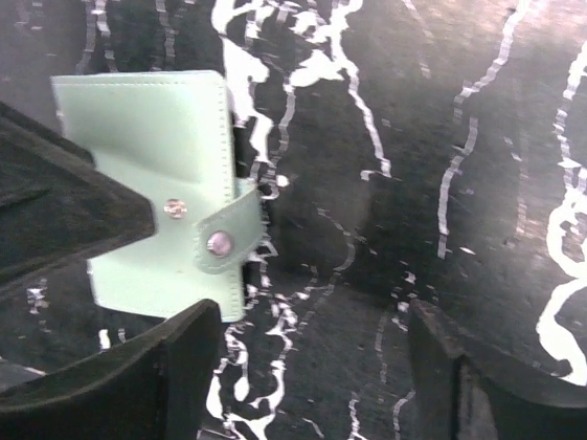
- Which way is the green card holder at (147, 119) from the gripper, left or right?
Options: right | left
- left
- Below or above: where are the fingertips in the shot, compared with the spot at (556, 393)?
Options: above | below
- above
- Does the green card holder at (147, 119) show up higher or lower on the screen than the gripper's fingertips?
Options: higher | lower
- higher
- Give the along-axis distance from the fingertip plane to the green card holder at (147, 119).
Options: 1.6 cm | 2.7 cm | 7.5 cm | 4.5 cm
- 7.5 cm
